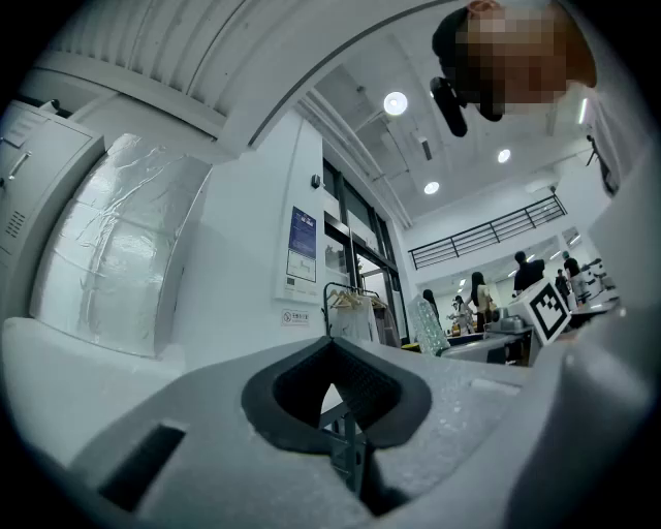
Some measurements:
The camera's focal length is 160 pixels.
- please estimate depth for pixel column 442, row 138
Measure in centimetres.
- Around 310 centimetres.
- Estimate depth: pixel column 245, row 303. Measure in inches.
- 33 inches from the camera.
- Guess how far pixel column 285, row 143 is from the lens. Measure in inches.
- The depth is 63 inches.
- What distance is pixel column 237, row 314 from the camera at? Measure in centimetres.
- Roughly 77 centimetres.
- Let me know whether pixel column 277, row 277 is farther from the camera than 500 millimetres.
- Yes.
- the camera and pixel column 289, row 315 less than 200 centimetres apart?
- Yes.
